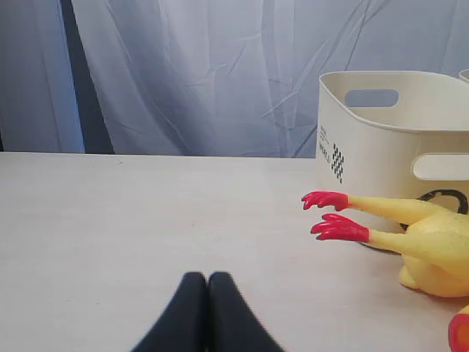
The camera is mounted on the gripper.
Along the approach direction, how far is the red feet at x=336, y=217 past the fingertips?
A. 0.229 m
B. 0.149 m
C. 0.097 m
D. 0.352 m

A. 0.229 m

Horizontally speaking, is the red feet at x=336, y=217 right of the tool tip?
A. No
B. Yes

B. Yes

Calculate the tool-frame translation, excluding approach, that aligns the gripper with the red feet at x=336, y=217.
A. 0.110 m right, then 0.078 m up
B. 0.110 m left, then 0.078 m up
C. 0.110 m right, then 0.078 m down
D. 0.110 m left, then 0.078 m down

C. 0.110 m right, then 0.078 m down

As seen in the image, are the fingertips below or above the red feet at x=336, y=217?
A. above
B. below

B. below

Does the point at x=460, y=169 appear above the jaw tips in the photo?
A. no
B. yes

B. yes

